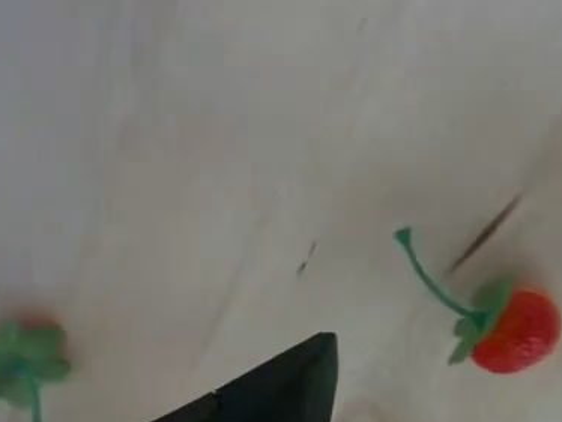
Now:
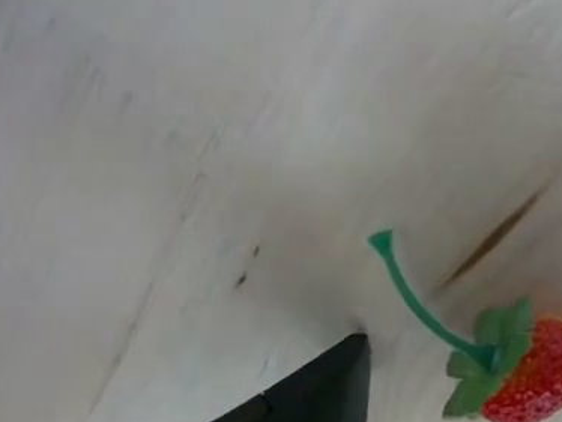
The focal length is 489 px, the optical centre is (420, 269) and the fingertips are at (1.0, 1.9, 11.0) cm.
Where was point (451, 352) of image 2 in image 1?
[457, 318]
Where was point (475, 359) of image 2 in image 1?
[473, 320]
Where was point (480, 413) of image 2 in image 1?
[474, 361]
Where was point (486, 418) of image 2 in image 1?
[479, 365]
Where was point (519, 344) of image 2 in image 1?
[504, 308]
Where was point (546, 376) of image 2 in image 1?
[522, 331]
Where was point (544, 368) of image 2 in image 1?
[521, 326]
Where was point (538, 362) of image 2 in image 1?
[516, 322]
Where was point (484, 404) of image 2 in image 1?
[477, 354]
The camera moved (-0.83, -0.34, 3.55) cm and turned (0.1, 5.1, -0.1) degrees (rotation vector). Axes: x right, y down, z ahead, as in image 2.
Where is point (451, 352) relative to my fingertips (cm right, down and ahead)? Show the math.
In image 1: (457, 318)
Lens distortion: small
Without the rotation = (457, 318) rotated by (-0.1, -5.1, 0.1) degrees = (413, 319)
Disparity in x = 413 - 451 = -38 px
Pixels from centre = 413 - 420 = -7 px
Depth = (focal length · move right - pixels from centre · move ahead) / disparity = (489 · (-0.83) - (-7) · 3.55) / (-38) = (-405.87 - (-24.85)) / (-38) = -381.02 / (-38) = 10.0 cm
Right of the camera = (x - centre x) · depth / focal length = (451 - 420) · 10.0 / 489 = 0.6 cm
Down from the camera = (y - centre y) · depth / focal length = (352 - 269) · 10.0 / 489 = 1.7 cm
Offset = (right, down, depth) - fingertips = (0.6, 1.7, 10.0) - (1.0, 1.9, 11.0) = (-0.4, -0.2, -1.0) cm
If I closed now, would that point be between the fingertips? yes
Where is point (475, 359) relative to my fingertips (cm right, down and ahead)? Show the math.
In image 1: (473, 320)
Lens distortion: small
Without the rotation = (473, 320) rotated by (-0.1, -5.1, 0.1) degrees = (429, 321)
Disparity in x = 429 - 475 = -46 px
Pixels from centre = 429 - 420 = 9 px
Depth = (focal length · move right - pixels from centre · move ahead) / disparity = (489 · (-0.83) - 9 · 3.55) / (-46) = (-405.87 - 31.95) / (-46) = -437.82 / (-46) = 9.5 cm
Right of the camera = (x - centre x) · depth / focal length = (475 - 420) · 9.5 / 489 = 1.1 cm
Down from the camera = (y - centre y) · depth / focal length = (359 - 269) · 9.5 / 489 = 1.7 cm
Offset = (right, down, depth) - fingertips = (1.1, 1.7, 9.5) - (1.0, 1.9, 11.0) = (0.1, -0.2, -1.5) cm
If I closed now, would that point be between the fingertips? yes
